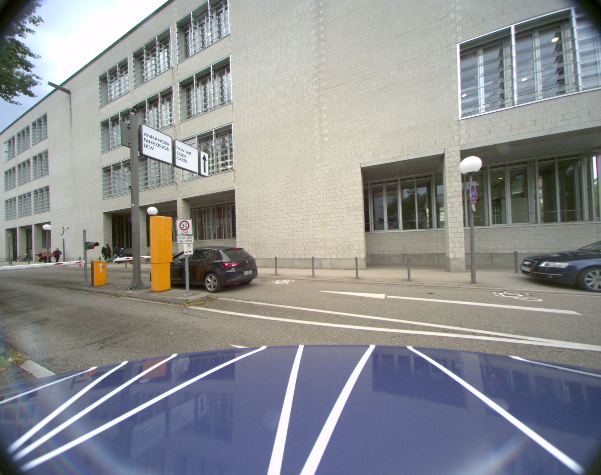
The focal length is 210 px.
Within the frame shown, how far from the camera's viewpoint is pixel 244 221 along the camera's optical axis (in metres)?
12.6

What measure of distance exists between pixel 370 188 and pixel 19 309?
14422mm

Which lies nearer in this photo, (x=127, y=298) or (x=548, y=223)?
(x=127, y=298)

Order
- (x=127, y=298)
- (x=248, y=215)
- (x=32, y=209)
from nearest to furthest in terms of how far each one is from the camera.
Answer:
(x=127, y=298) → (x=248, y=215) → (x=32, y=209)

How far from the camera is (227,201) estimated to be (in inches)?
639

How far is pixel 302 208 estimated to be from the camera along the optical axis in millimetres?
11009

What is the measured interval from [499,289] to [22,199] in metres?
49.9

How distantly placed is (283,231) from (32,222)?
3628 centimetres

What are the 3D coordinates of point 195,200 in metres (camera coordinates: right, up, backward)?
(-7.47, 2.81, -14.88)

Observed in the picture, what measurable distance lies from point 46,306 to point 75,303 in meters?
0.67

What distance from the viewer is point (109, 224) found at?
1980 centimetres

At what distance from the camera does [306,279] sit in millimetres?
9453

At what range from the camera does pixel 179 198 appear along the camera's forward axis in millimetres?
14951

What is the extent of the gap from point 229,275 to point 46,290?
7961 millimetres

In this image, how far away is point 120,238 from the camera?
77.8 ft

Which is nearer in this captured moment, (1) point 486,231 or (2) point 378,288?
(2) point 378,288

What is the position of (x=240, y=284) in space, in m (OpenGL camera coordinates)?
(-1.89, -1.36, -6.51)

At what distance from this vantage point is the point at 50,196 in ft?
82.4

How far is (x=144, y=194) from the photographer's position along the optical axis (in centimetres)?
1672

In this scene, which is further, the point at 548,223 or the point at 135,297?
the point at 548,223

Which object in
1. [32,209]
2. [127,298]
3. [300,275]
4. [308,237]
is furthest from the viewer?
[32,209]

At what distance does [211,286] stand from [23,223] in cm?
4071

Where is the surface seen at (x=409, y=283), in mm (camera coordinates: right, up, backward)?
(3703, -1494, -7269)
